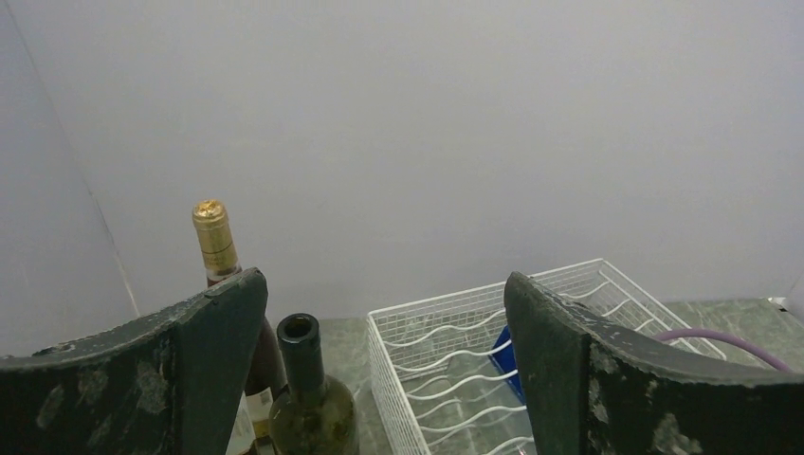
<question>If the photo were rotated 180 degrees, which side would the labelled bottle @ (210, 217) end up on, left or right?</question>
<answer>right</answer>
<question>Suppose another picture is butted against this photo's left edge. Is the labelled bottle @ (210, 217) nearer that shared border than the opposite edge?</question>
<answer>yes</answer>
